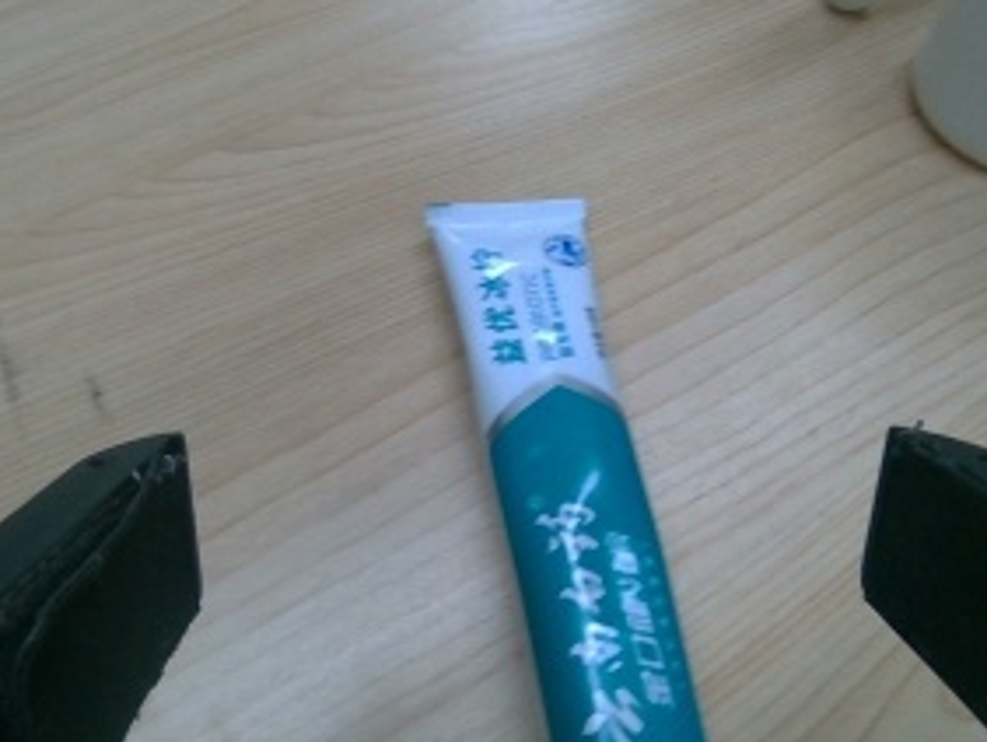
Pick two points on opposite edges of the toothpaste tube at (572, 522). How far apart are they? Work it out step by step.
True size ≈ 3.1 cm
Edge pixels: (507, 537), (644, 506)
Size in the image = √((644 − 507)² + (537 − 506)²) = 140 px
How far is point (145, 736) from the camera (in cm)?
16.7
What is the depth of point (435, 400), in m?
0.201
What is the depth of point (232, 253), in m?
0.222
